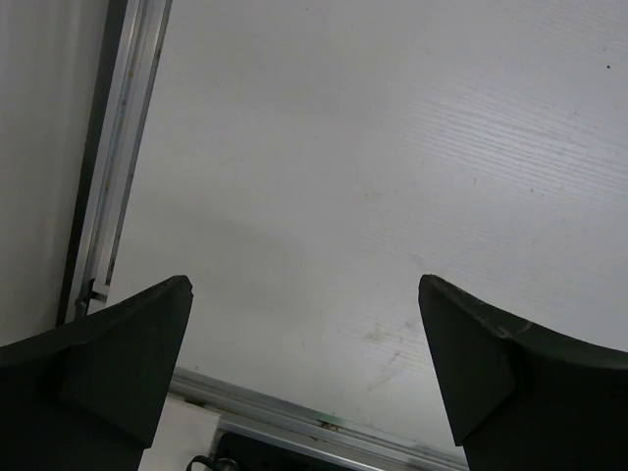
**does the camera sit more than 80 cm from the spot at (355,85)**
No

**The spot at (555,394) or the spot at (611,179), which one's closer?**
That's the spot at (555,394).

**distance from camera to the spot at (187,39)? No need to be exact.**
Around 31 cm.

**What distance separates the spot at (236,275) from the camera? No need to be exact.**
The camera is 34 cm from the spot at (236,275).

